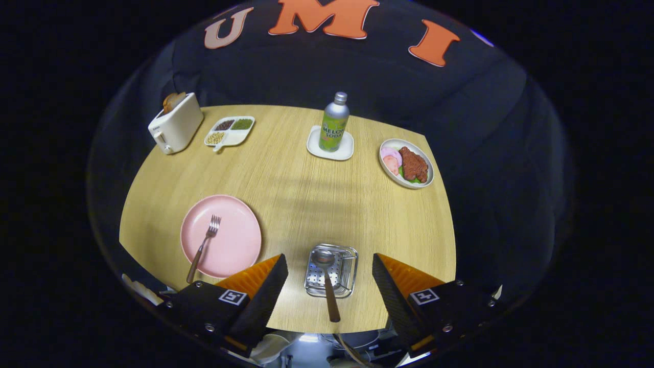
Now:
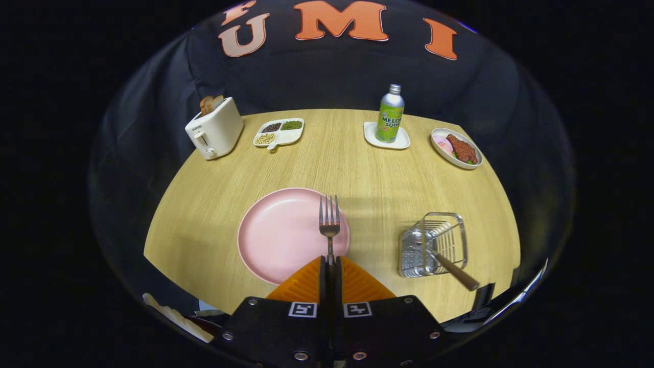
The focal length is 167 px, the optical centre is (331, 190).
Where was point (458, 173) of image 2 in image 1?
[398, 191]
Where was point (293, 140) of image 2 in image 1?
[238, 142]
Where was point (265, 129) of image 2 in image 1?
[218, 126]
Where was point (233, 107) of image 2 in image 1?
[193, 103]
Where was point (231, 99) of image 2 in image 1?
[192, 95]
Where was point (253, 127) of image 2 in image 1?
[210, 122]
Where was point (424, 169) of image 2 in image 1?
[357, 185]
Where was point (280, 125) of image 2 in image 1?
[232, 124]
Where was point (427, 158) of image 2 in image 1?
[367, 172]
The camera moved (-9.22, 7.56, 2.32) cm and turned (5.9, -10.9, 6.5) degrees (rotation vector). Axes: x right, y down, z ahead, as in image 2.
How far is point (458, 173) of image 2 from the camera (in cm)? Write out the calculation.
Same point in image 1: (398, 191)
Lens distortion: too large to triangulate
Depth ≈ 37.1 cm
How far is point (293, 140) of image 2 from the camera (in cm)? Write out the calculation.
Same point in image 1: (238, 142)
Lens distortion: too large to triangulate
Depth ≈ 45.2 cm
